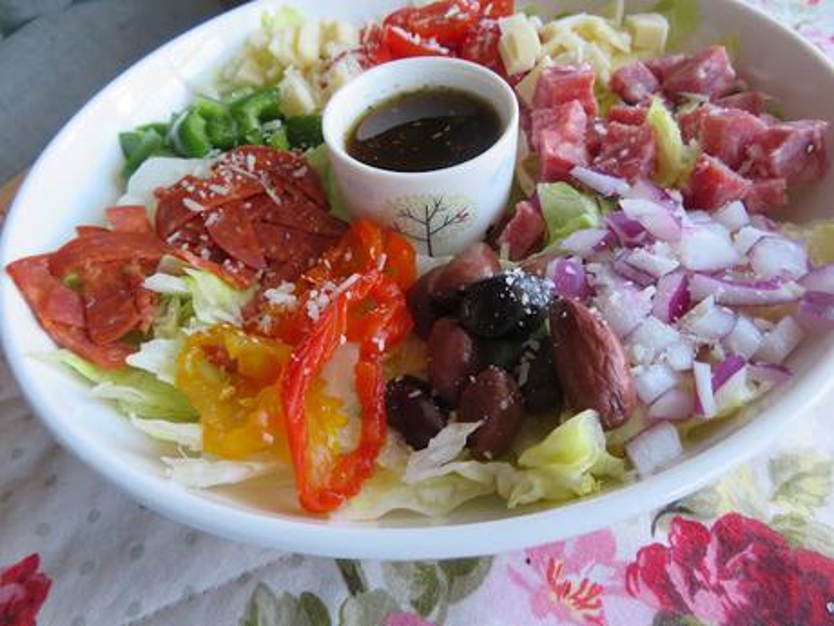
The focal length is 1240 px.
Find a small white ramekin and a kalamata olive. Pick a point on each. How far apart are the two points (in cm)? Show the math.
Small white ramekin: at (432, 191), depth ≈ 40.5 cm
Kalamata olive: at (504, 305), depth ≈ 36.2 cm
Difference across the image ≈ 4.3 cm
Depth difference = 40.5 - 36.2 = 4.3 cm
Distance = sqrt(difference across the image^2 + depth difference^2) = sqrt(4.3^2 + 4.3^2) = 6.1 cm
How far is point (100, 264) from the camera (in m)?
0.41
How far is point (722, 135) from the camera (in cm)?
42.0
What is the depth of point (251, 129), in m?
0.47
